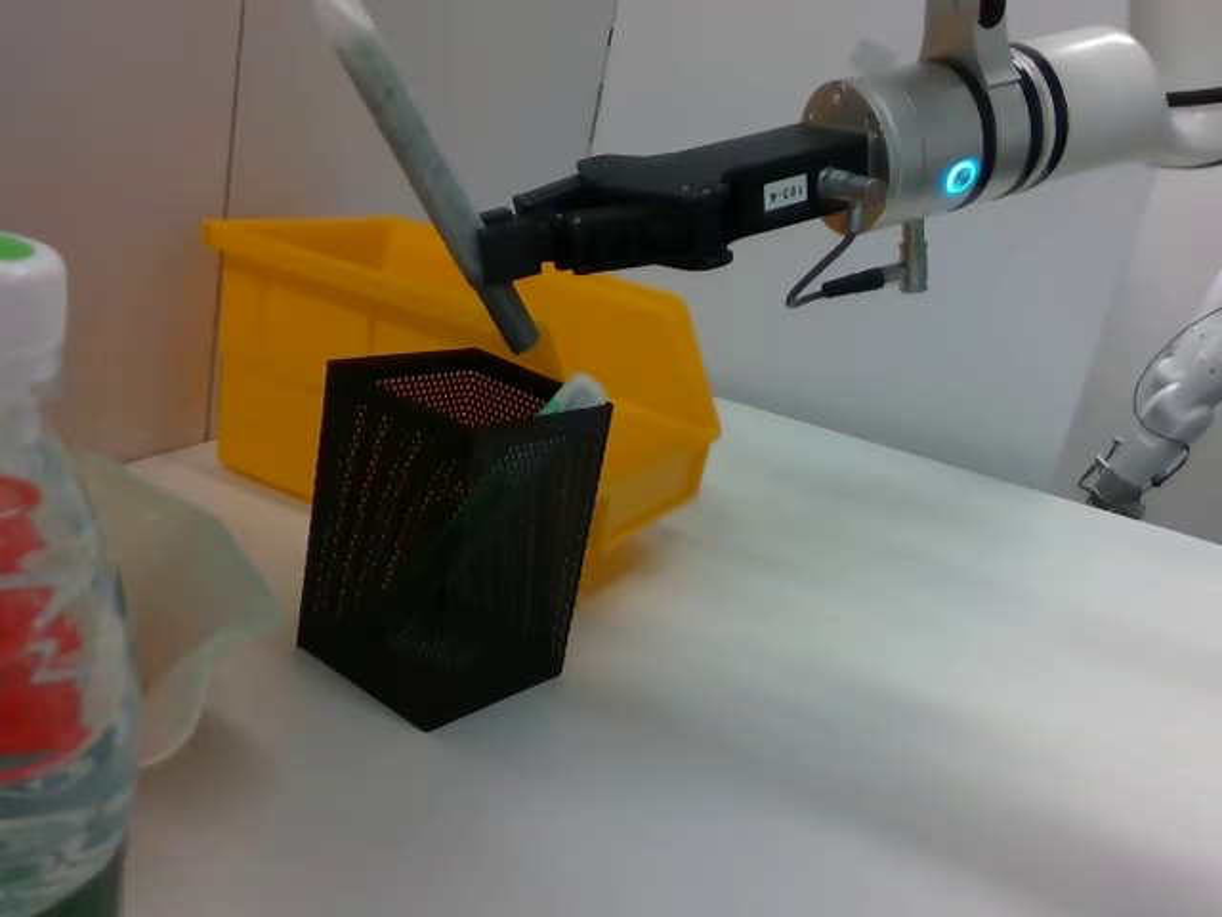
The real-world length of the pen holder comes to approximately 6 inches.
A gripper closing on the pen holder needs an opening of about 4 inches.
